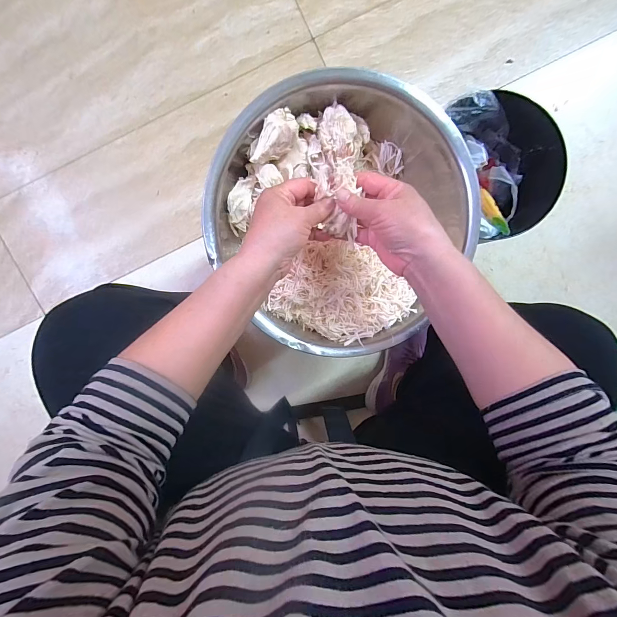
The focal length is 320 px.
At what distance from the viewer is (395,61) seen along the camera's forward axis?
674 millimetres

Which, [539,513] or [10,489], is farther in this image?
[539,513]

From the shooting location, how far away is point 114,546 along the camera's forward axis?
7.29 inches

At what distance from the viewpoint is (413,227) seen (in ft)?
0.932

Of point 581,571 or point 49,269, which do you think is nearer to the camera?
point 581,571

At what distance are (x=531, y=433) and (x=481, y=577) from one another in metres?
0.134

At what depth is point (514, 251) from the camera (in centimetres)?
71.9

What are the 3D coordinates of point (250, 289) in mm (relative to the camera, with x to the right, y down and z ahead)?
(-54, -17, 294)

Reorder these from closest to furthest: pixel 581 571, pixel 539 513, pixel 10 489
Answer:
pixel 581 571 → pixel 10 489 → pixel 539 513

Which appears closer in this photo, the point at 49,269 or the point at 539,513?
the point at 539,513

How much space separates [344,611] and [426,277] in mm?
241

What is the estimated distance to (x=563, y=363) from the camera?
0.885ft

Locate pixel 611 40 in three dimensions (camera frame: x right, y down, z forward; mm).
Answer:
(652, -577, 686)

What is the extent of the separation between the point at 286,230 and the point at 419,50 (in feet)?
2.185

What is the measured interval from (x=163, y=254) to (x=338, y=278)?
485 millimetres

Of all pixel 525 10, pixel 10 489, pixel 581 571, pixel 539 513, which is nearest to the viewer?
pixel 581 571

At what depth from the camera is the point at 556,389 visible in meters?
0.255

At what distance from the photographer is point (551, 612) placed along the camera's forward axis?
161mm

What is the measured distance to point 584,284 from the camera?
2.434 ft

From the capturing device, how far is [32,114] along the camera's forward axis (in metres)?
0.686

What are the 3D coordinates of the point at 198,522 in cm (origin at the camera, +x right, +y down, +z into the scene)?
(-7.5, 14.5, 21.6)

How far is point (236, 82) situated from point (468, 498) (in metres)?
0.820

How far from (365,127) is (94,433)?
43.7 cm
